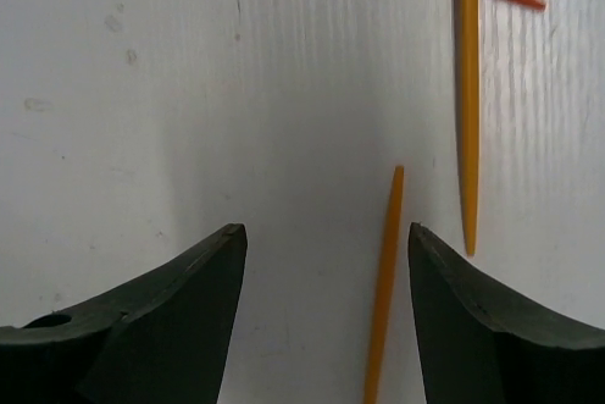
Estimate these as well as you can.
Tell me the sideways offset of the small orange fork at (382, 310) relative to the end effector. Measure in millimeters.
Right by 22 millimeters.
